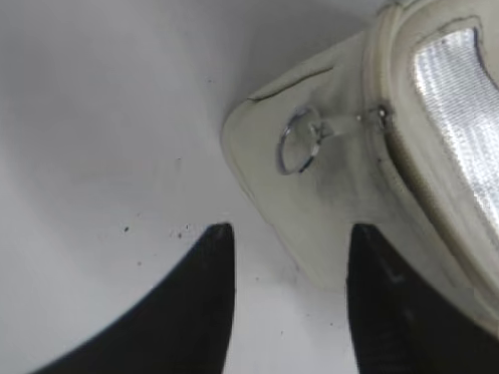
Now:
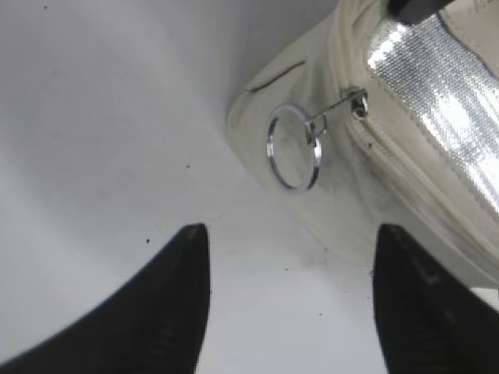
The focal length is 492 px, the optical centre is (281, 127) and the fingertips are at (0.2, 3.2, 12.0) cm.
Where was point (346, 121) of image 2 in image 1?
[366, 133]
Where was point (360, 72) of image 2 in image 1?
[395, 84]
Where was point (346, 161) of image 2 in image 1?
[350, 174]
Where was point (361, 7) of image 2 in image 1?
[404, 21]
